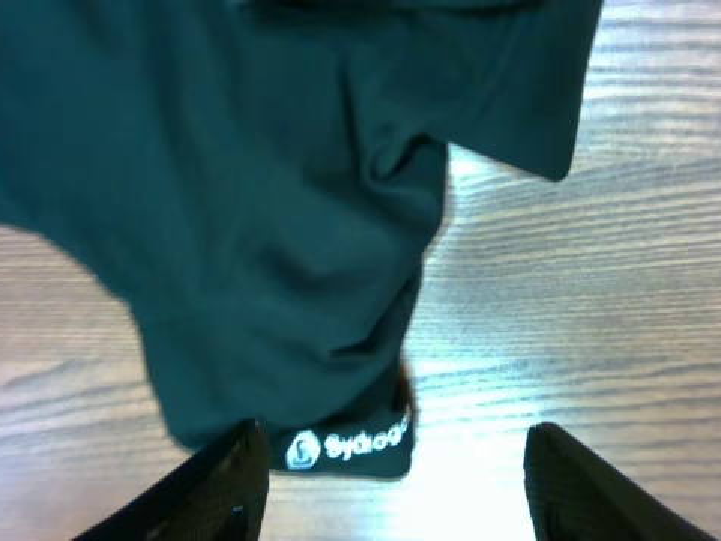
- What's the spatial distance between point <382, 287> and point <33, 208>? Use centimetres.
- 19.1 centimetres
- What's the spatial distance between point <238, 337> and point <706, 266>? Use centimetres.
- 22.3 centimetres
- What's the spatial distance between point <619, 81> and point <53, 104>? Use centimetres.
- 26.2 centimetres
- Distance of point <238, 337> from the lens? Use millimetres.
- 255 millimetres
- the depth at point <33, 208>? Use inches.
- 10.5 inches
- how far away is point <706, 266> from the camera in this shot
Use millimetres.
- 202 millimetres
